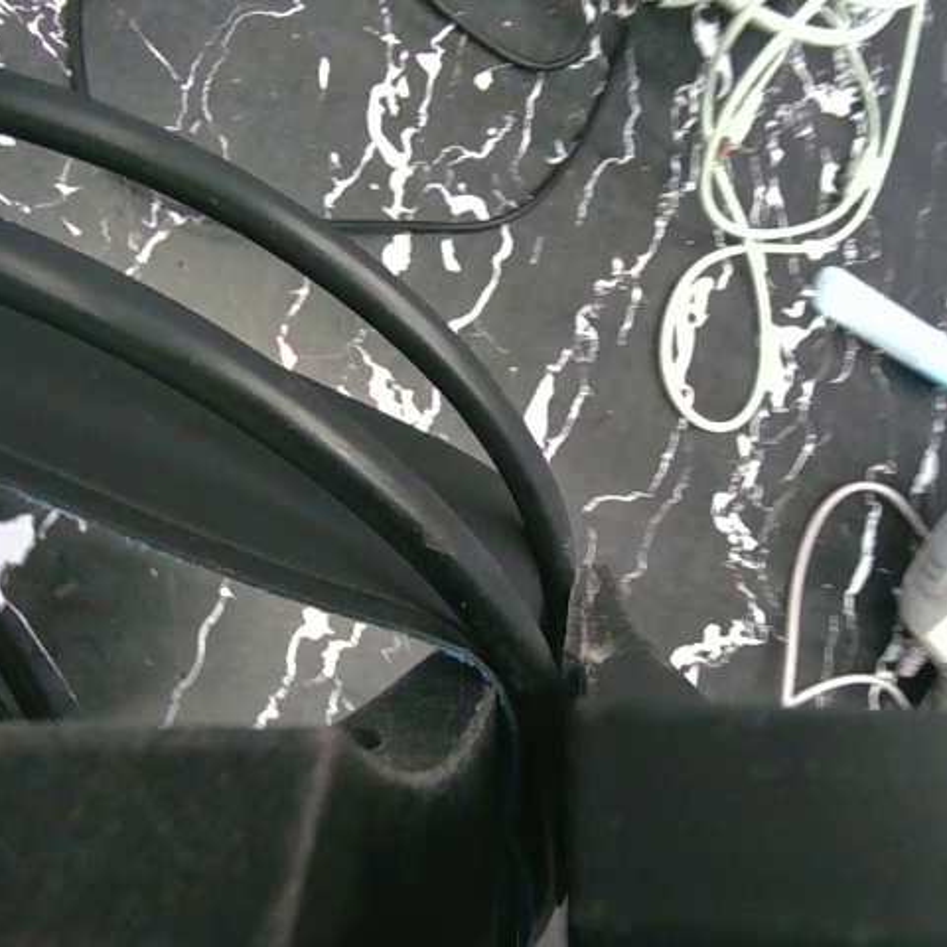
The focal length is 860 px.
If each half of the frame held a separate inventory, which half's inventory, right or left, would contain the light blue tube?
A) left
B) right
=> B)
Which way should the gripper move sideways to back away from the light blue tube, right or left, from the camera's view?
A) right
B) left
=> B)
